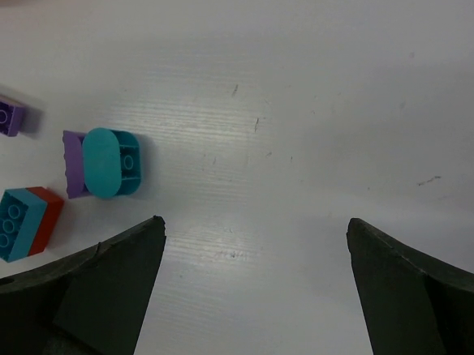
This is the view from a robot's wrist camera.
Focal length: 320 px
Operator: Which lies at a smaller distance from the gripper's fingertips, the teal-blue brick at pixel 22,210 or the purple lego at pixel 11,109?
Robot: the teal-blue brick
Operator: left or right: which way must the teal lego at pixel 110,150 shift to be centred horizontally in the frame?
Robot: right
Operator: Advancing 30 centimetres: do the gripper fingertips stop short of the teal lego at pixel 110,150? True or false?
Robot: false
